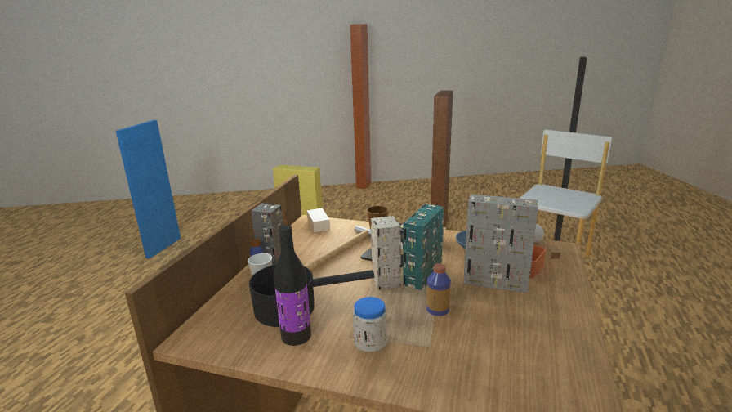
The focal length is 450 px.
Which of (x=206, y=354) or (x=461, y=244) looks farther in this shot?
(x=461, y=244)

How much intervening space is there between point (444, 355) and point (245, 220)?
0.77 m

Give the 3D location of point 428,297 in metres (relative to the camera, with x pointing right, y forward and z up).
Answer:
(0.166, 1.209, -0.245)

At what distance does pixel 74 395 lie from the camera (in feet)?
6.92

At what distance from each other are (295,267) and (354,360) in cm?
25.8

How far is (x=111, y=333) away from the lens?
2.53 m

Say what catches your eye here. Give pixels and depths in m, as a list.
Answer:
- box [422, 245]: 1.269 m
- bottle [292, 293]: 1.060 m
- jar [369, 324]: 1.048 m

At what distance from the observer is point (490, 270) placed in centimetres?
130.8

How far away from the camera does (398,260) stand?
1311 mm

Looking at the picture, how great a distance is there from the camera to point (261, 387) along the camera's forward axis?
168.1cm

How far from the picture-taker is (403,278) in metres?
1.34

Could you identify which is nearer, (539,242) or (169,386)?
(169,386)

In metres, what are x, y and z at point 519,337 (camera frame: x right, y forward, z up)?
(0.378, 1.122, -0.324)

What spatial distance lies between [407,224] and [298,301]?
14.93 inches

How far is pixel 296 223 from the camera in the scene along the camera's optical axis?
5.885 feet

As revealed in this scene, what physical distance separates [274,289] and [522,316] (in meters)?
0.69

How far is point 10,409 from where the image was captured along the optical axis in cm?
203.6
